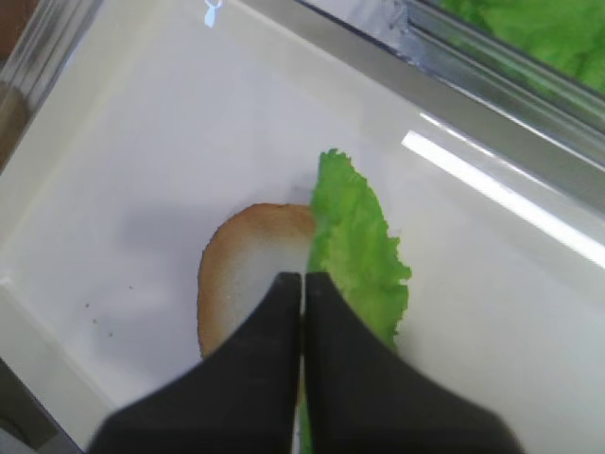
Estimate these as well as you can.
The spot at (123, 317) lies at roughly 264 mm from the camera.
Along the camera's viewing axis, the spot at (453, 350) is 210 mm out.
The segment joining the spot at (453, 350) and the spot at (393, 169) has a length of 88 mm.
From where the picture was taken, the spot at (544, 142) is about 188 mm away.
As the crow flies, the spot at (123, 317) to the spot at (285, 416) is 233 mm.
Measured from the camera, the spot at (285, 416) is 57 mm away.
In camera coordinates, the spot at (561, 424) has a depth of 195 mm.
